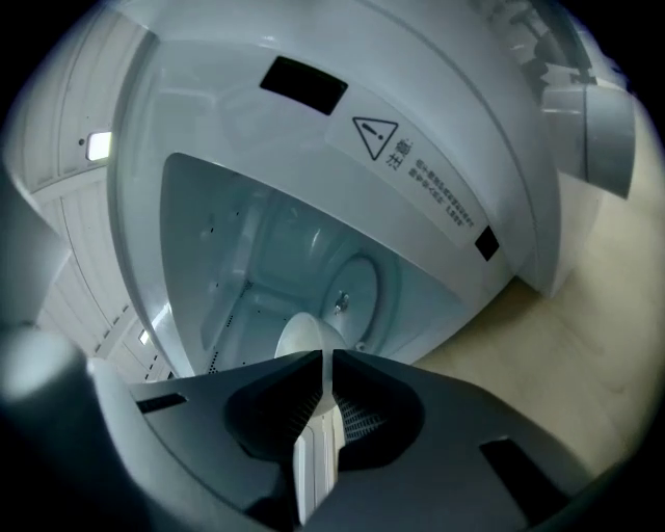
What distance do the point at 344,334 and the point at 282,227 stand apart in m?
0.230

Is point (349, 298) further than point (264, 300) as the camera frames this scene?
No

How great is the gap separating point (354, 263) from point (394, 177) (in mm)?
226

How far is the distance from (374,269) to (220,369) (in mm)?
286

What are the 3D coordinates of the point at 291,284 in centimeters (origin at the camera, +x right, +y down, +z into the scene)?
(-9.5, 2.6, 38.5)

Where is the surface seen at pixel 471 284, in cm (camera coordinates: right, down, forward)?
(8.9, 0.7, 7.9)

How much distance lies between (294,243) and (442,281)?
0.293 metres

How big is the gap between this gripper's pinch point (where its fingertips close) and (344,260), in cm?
22.2

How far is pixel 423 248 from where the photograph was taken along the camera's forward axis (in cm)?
6.3

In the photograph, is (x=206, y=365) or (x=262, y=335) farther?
(x=262, y=335)

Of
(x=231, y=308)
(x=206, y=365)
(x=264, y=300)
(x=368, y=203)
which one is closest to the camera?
(x=368, y=203)

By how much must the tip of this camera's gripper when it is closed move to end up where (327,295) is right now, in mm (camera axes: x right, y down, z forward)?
(3, -7, 218)

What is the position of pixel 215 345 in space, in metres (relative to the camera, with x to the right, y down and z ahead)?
(-0.195, 0.123, 0.221)

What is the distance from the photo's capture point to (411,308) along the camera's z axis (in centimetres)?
13.7

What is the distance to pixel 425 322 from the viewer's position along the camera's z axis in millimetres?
121

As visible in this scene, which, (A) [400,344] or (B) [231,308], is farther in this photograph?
(B) [231,308]

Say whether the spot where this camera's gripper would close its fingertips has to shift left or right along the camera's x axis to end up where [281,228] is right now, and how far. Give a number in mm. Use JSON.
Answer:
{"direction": "left", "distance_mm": 90}

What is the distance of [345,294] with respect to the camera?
26.3 cm

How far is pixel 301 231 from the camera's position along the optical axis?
31.2 cm

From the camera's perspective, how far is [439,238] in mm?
60

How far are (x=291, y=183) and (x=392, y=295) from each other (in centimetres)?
15.3

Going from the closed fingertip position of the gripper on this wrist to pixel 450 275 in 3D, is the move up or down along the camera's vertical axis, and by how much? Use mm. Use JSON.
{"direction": "up", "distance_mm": 52}

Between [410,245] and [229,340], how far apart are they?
31.8 centimetres

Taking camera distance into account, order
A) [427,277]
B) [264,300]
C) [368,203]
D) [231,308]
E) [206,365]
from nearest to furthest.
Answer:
[368,203], [427,277], [206,365], [231,308], [264,300]

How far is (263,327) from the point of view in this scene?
316 mm

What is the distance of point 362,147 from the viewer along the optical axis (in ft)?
0.131

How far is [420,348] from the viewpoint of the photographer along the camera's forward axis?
0.412 feet
